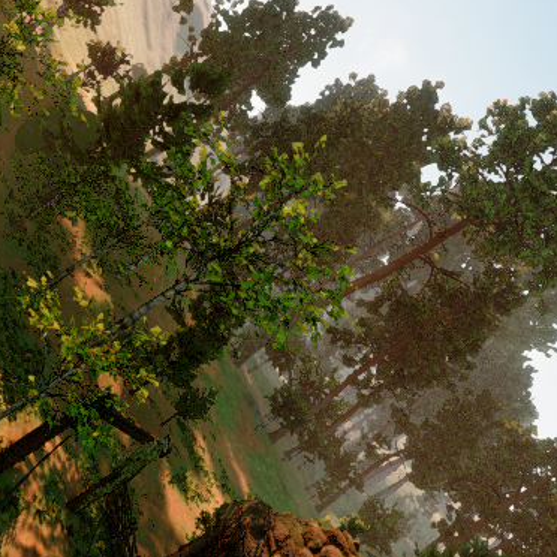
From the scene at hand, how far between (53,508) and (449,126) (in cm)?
5611

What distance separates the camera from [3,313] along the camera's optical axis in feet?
55.5

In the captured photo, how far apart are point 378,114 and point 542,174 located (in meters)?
17.5

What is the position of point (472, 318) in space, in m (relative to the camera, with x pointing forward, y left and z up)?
(52.54, -18.80, -3.32)

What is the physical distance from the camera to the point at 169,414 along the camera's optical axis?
30.0 metres

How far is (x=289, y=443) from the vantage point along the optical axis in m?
70.5

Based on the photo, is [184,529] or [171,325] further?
[171,325]

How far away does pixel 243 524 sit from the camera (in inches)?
702

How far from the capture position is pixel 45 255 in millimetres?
23541

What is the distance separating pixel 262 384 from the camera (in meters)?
71.0

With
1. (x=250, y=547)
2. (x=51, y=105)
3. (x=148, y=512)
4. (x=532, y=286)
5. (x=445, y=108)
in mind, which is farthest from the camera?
(x=445, y=108)

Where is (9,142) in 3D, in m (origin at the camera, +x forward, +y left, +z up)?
(26.97, 16.83, 8.47)

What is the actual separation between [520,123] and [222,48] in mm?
29850

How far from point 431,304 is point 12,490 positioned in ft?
167

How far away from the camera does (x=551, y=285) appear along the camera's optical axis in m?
50.7

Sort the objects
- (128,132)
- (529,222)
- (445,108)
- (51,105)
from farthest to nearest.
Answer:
(445,108) > (529,222) > (51,105) > (128,132)

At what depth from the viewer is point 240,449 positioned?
4098 cm

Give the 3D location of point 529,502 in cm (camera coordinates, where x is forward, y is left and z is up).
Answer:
(5941, -2557, -2265)

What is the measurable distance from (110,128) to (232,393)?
28.5 m

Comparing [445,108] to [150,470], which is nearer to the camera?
[150,470]

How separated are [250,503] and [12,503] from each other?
8.51 meters

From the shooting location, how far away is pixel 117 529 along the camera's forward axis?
1686 cm

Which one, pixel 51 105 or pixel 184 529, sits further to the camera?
pixel 51 105
